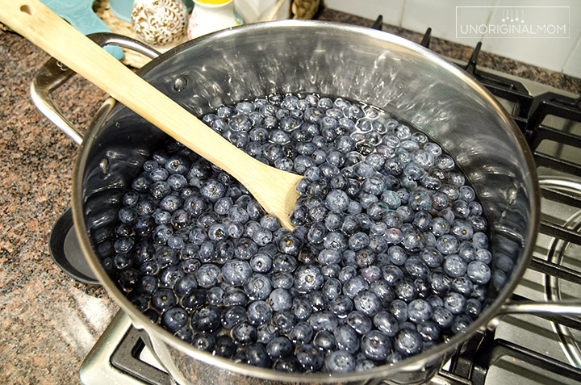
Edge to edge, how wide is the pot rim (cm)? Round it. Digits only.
28

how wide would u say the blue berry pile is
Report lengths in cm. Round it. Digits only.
30

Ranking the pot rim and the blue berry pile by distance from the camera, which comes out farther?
blue berry pile

